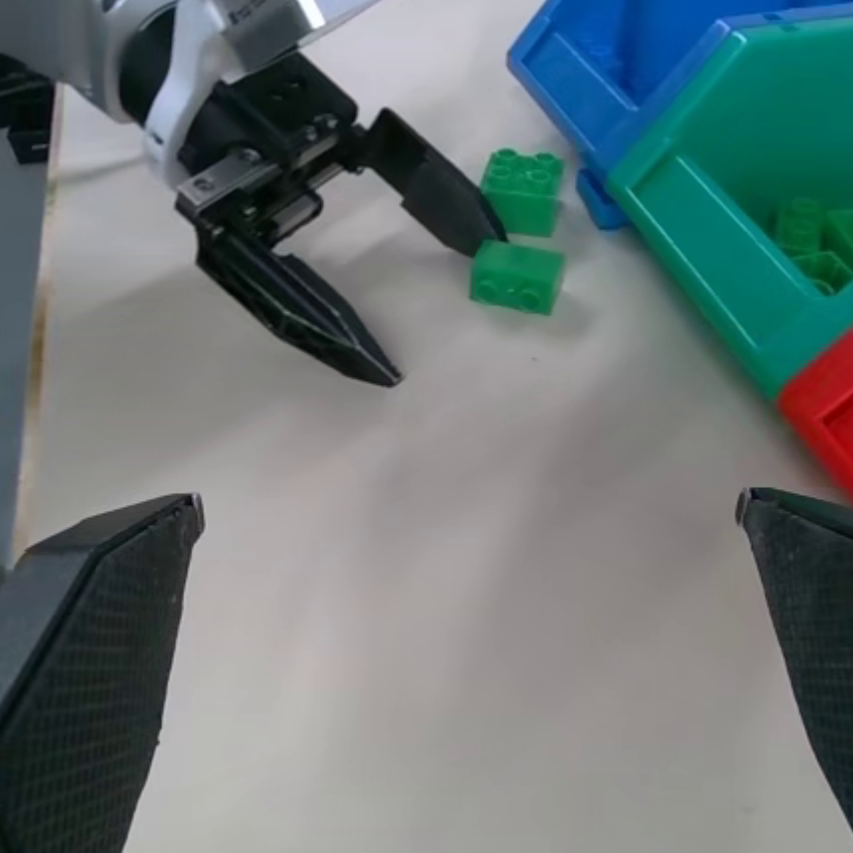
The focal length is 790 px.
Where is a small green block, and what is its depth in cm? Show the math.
Pixel: (516, 276)
Opposite edges: (474, 268), (561, 286)
Size in the image = sqrt((561 - 474)**2 + (286 - 268)**2) = 89 px
Real size ~ 3.2 cm
Distance from the camera = focal length * real size / size in the image = 790 * 3.2 / 89 = 28.4 cm
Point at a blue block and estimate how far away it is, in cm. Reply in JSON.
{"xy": [614, 46], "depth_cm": 37.3}
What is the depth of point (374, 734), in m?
0.197
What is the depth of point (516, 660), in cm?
20.9
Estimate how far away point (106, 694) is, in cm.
7.2
